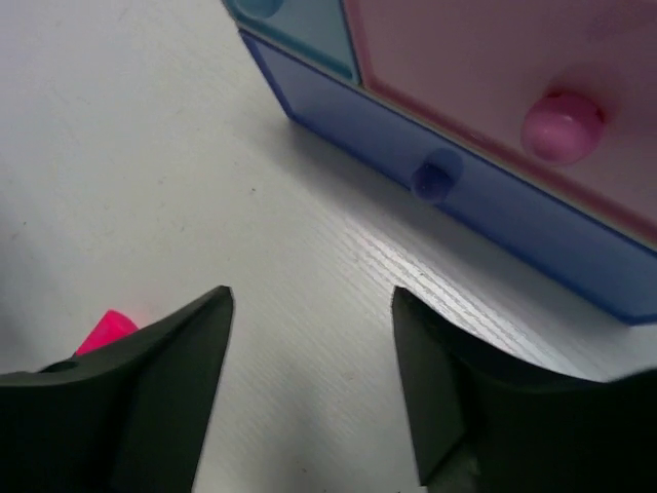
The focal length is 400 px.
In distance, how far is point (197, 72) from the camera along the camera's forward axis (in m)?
0.29

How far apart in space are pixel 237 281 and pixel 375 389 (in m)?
0.10

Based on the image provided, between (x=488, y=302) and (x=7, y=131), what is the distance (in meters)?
0.39

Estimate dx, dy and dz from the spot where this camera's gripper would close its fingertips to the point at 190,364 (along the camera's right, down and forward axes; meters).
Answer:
(-0.030, 0.013, -0.044)

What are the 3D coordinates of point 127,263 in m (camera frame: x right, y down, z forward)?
(-0.134, 0.007, 0.266)

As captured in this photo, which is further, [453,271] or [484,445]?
[453,271]

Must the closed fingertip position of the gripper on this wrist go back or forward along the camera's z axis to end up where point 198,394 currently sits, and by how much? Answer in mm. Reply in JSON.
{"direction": "back", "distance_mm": 36}

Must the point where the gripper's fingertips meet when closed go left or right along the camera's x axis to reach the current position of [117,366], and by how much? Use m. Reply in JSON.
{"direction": "left", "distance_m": 0.034}

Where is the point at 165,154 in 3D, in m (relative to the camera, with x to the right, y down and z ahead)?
(-0.115, -0.069, 0.282)

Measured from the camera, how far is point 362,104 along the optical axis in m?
0.18

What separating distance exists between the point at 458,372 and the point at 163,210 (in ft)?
0.79

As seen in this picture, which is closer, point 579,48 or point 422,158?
point 579,48

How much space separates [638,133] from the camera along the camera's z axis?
0.10 metres

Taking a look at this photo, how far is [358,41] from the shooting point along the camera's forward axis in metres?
0.14

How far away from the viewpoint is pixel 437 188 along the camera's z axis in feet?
0.62

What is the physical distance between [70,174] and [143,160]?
0.06 meters

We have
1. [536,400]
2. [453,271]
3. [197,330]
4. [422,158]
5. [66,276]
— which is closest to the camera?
[536,400]

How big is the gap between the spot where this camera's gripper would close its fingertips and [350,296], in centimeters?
8.0

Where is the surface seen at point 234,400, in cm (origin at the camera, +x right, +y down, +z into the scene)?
(-5.3, 8.3, 22.6)

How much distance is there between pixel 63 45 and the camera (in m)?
0.34

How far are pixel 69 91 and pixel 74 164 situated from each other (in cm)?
7.0

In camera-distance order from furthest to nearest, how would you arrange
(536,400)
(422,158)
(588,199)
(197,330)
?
(422,158) → (588,199) → (197,330) → (536,400)

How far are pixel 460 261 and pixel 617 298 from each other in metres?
0.07

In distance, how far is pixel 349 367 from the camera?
21.7 centimetres

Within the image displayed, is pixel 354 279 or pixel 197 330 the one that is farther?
pixel 354 279

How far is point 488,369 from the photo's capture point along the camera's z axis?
0.08m

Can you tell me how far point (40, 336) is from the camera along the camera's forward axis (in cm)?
26.7
